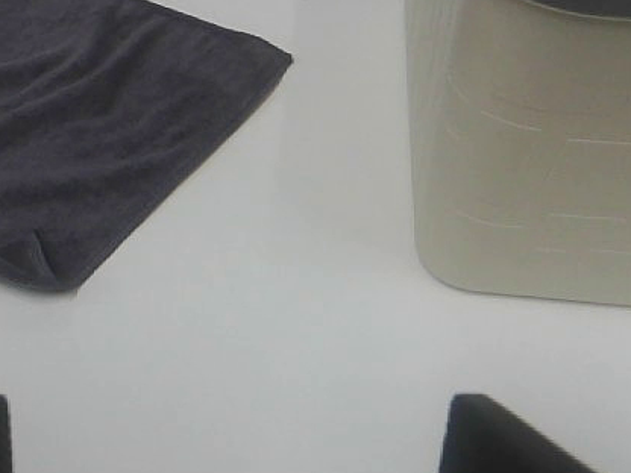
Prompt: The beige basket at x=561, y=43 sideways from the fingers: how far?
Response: Right by 0.132 metres

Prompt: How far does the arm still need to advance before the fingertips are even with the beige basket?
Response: 0.197 metres

